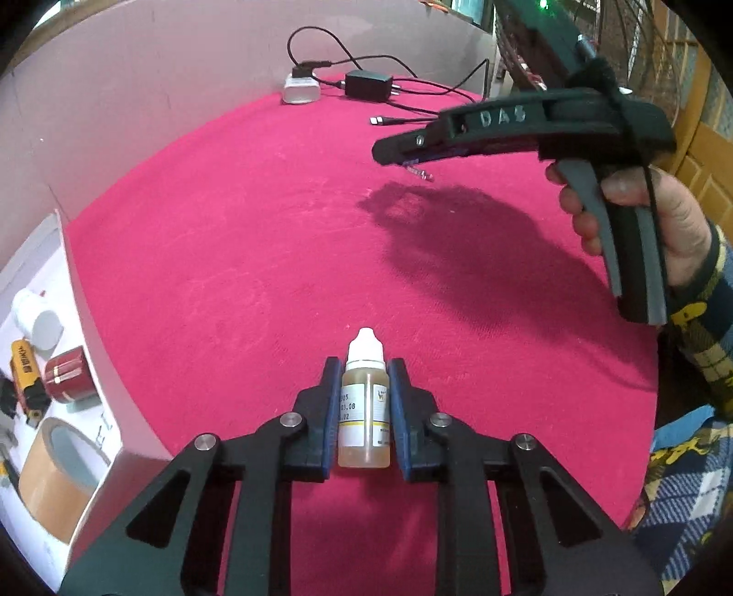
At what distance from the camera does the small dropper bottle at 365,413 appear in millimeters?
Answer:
roughly 95 millimeters
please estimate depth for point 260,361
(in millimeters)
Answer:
roughly 135 millimeters
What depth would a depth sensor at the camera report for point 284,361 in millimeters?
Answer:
roughly 135 millimeters
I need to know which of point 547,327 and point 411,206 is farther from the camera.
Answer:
point 411,206
